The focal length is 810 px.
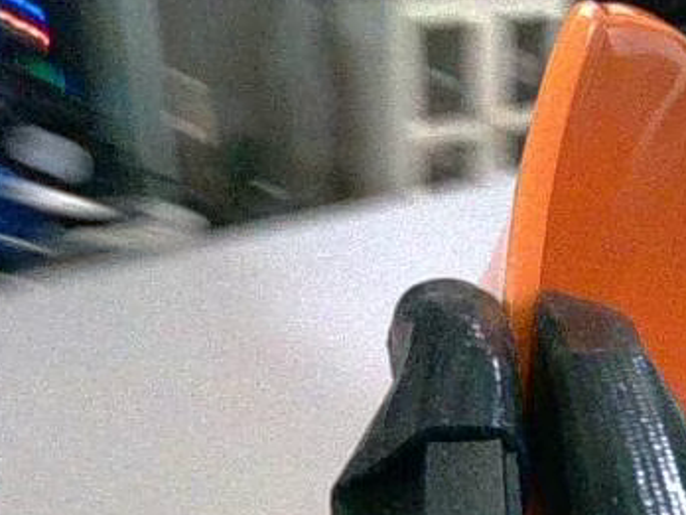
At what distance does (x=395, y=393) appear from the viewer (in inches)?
2.87

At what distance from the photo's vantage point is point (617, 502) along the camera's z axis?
59 millimetres

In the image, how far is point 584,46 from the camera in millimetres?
117

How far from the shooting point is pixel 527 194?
0.320ft

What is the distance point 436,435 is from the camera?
0.214 ft

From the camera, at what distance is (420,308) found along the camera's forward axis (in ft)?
0.274

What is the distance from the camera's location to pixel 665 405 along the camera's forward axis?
0.067 m
